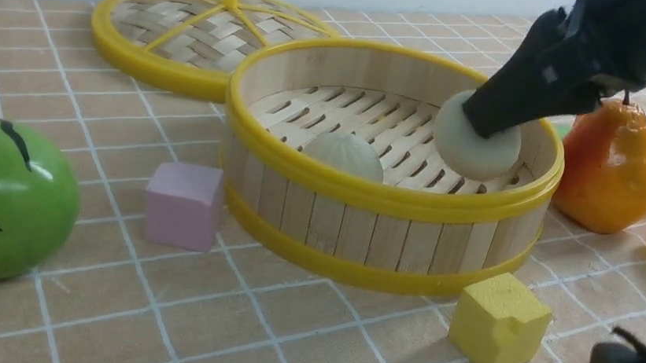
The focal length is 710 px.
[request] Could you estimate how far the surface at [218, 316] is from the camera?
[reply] ~35.4 centimeters.
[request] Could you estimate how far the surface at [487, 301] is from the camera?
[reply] ~34.8 centimeters.
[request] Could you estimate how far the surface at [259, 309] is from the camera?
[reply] ~36.4 centimeters.
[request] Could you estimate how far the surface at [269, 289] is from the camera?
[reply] ~37.9 centimeters.
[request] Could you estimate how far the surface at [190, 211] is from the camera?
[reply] ~38.4 centimeters.
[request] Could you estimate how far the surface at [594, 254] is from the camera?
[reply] ~45.7 centimeters.
